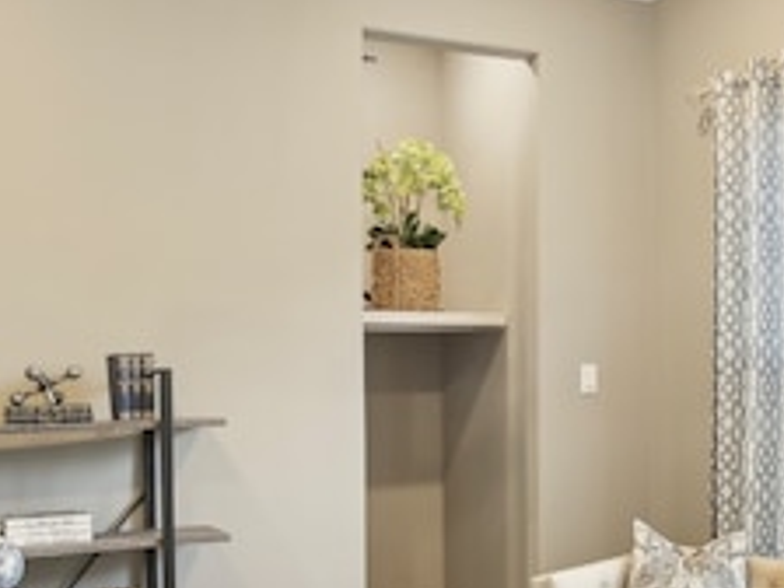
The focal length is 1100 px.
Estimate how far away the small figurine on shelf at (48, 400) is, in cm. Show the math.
Edges: (3, 409), (93, 409)
Physical span ≈ 27.2 cm
Span in the image = 93 − 3 = 90 px
Depth = focal length × physical span ÷ span in the image = 1100 × 27.2 ÷ 90 = 332.4 cm
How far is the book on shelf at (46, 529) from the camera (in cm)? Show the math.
Edges: (0, 532), (93, 527)
Physical span ≈ 28.1 cm
Span in the image = √((93 − 0)² + (532 − 527)²) = 93 px
Depth = focal length × physical span ÷ span in the image = 1100 × 28.1 ÷ 93 = 332.4 cm
